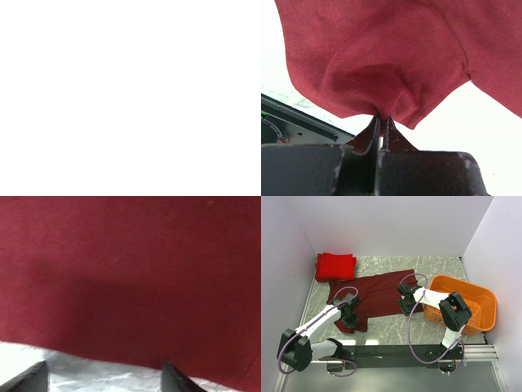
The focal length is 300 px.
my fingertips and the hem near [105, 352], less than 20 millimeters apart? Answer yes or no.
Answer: Yes
